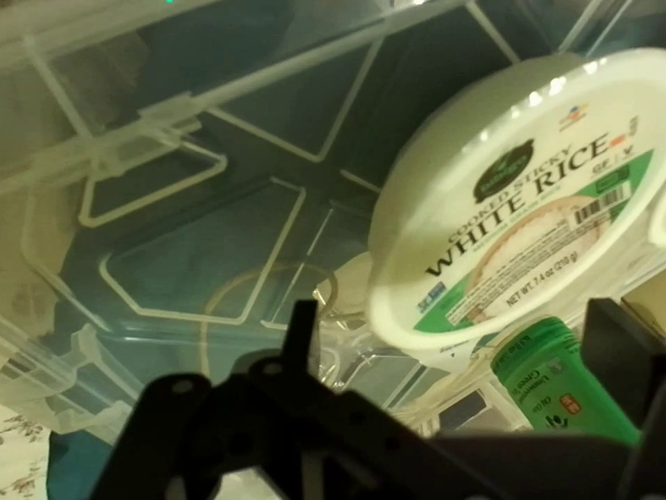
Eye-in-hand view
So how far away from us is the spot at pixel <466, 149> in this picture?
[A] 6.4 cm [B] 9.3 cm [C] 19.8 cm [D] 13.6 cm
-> D
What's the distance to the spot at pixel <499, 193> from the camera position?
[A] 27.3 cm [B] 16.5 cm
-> B
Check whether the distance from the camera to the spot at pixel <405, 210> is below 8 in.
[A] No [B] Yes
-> B
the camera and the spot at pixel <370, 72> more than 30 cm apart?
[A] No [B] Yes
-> A
